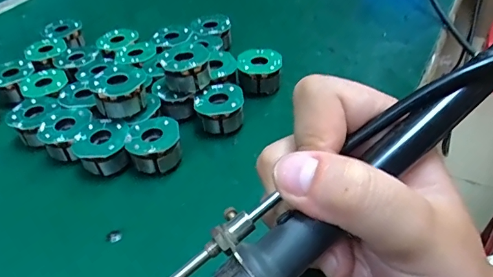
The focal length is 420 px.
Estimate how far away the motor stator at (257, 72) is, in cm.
29.5
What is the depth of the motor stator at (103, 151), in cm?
24.7
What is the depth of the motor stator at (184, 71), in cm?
26.8
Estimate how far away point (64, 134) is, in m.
0.25
